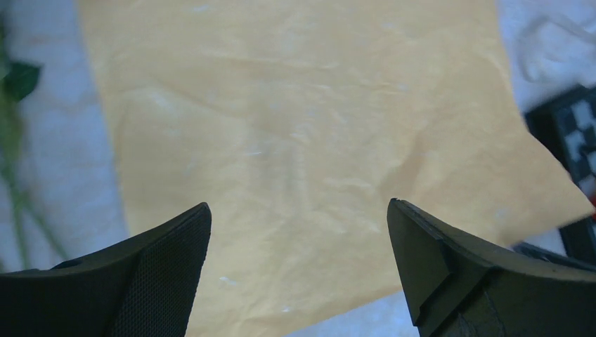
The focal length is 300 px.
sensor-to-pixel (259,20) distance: 31 cm.
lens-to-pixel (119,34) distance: 27 cm.
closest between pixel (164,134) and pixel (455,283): Pixel (455,283).
